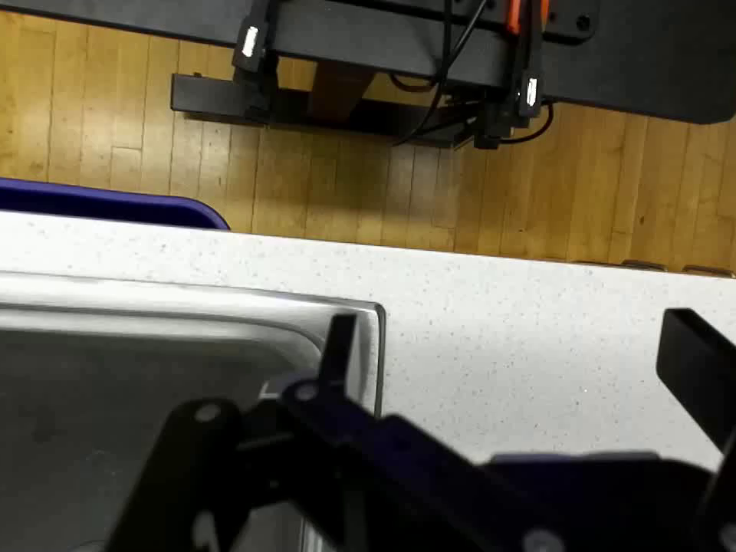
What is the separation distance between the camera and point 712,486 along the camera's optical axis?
0.08m

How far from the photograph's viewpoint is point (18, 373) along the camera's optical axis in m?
0.51

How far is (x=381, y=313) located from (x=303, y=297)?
2.32 inches

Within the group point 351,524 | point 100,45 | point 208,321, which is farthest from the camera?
point 100,45

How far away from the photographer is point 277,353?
0.41 meters

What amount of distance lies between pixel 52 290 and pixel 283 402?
32.2 cm

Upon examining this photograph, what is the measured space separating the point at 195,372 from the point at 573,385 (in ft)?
1.03

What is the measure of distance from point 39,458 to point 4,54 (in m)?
0.85

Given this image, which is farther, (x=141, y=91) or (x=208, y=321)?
(x=141, y=91)

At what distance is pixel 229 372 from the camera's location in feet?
1.47

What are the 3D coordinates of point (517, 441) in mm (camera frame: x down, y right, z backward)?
(138, 124, -459)

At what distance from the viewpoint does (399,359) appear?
1.427ft

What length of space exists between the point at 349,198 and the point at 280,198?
134 mm

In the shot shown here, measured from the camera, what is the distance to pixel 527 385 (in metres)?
0.46

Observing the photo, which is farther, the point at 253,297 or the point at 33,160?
the point at 33,160

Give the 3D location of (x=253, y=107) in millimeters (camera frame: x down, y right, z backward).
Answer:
(-133, -90, -451)

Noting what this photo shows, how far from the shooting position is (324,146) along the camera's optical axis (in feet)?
3.64

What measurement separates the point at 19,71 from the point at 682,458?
47.08 inches

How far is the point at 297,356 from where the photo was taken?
1.351 ft

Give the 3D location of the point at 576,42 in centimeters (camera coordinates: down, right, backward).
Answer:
(-17.8, 16.0, -42.1)

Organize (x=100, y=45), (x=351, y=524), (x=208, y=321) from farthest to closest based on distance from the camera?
(x=100, y=45)
(x=208, y=321)
(x=351, y=524)

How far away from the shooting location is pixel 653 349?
46.8 cm
